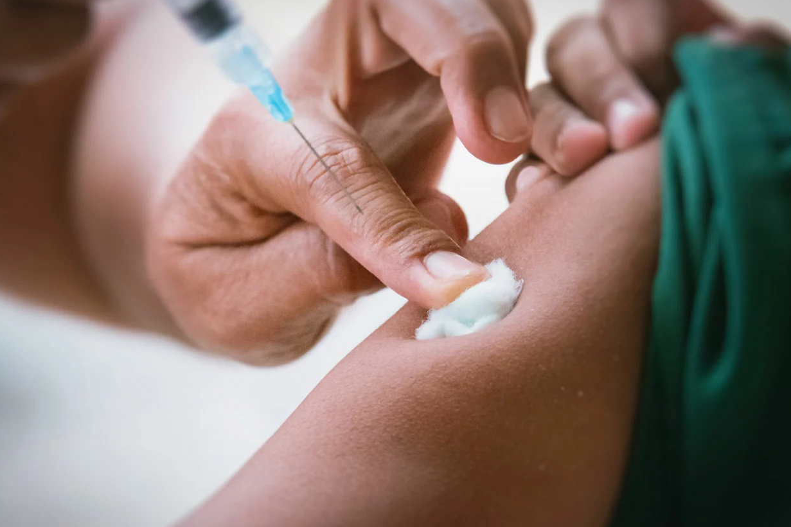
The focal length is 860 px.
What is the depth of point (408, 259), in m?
0.19
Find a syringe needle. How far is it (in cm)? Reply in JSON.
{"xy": [326, 167], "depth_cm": 19.1}
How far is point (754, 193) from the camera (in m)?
0.27
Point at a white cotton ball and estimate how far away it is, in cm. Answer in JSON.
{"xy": [475, 305], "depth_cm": 21.2}
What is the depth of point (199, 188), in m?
0.21
